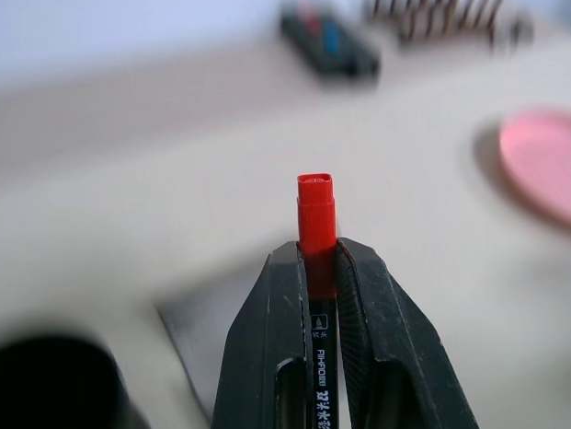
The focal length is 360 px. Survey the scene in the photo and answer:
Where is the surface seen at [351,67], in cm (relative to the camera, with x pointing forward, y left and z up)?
(50.4, -9.3, 20.7)

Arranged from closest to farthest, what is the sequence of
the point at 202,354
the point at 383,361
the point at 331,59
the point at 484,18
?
the point at 383,361 < the point at 202,354 < the point at 331,59 < the point at 484,18

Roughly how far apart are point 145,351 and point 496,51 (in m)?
0.684

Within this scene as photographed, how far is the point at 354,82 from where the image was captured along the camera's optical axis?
1.690 ft

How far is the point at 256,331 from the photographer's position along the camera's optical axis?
64mm

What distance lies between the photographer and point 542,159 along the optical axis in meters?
0.428

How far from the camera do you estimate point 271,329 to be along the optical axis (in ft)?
0.210

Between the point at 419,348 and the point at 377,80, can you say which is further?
the point at 377,80

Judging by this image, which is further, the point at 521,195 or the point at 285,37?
the point at 285,37

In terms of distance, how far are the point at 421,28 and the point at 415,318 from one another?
0.686 metres

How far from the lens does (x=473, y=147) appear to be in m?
0.440

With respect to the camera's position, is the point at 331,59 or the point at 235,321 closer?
the point at 235,321

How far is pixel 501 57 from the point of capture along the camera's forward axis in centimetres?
58.8

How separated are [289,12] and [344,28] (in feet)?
0.329

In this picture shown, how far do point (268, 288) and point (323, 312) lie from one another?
0.093 feet

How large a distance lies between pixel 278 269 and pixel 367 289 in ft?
0.066

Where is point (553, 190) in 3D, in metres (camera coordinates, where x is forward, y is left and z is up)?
(0.397, -0.299, 0.027)

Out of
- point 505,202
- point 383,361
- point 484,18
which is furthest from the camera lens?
point 484,18

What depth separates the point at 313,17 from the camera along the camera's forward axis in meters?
0.565

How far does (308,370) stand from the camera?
6.1 centimetres

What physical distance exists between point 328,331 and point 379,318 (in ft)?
0.112

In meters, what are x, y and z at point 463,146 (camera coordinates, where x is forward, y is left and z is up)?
(0.440, -0.219, 0.083)

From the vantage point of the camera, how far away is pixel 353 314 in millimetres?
70
